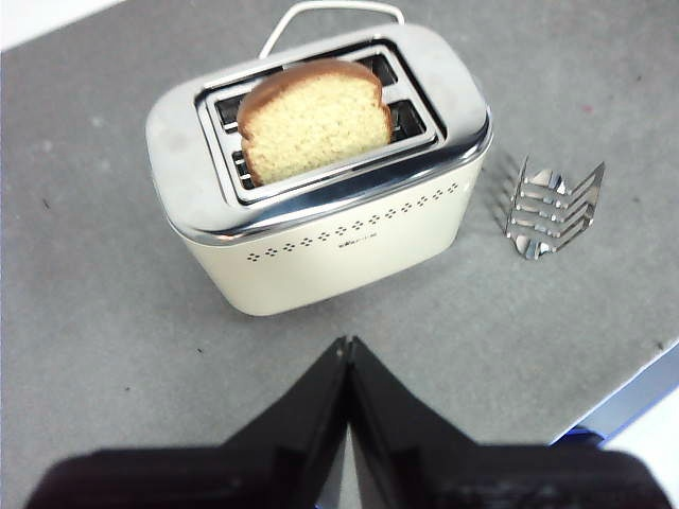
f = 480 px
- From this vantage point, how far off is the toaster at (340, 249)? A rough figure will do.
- ~38 centimeters.
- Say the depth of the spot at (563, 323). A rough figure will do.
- ~47 centimeters.
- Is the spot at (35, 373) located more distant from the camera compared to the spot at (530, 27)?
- No.
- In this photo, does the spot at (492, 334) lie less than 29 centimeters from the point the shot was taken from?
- No.
